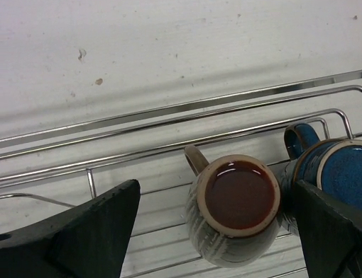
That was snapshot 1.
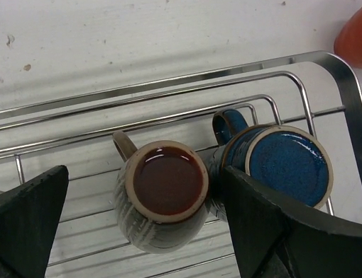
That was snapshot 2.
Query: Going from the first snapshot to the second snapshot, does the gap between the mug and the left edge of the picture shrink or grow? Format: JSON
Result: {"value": "shrink"}
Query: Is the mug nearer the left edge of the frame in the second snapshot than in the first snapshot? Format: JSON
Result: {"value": "yes"}
